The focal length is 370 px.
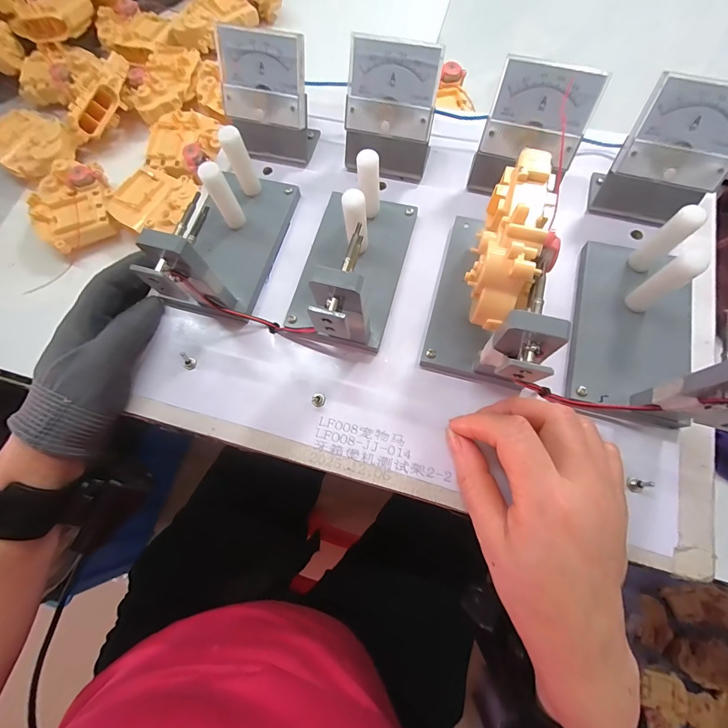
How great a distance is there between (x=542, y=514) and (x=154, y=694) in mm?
235

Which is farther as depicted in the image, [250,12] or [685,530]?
[250,12]

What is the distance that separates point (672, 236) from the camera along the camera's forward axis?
8.63 inches

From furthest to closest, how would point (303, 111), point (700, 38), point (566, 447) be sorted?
point (700, 38) → point (303, 111) → point (566, 447)

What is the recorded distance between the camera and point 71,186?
36.6 centimetres

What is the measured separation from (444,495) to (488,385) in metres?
0.078

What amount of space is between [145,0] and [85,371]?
0.535m

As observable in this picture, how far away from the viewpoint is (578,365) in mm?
237

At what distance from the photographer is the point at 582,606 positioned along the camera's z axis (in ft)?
0.554

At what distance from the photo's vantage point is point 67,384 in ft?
0.741

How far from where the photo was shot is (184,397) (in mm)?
254

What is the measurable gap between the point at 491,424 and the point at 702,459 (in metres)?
0.141

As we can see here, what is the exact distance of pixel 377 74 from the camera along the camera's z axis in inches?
10.09

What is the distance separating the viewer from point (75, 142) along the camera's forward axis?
395mm

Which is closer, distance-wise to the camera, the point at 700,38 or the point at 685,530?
the point at 685,530

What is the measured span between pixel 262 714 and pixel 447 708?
0.302 m

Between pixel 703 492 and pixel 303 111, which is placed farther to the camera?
pixel 303 111

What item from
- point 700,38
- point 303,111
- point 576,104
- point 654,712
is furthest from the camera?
point 654,712

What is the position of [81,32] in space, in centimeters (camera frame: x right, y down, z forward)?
(-33.6, -39.6, 43.5)

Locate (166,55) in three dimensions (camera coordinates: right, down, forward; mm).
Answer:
(-223, -349, 414)

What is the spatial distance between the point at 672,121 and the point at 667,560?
267 mm

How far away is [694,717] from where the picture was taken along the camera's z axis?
0.637 meters

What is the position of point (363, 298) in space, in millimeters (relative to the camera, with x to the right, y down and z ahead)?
(0, -45, 253)
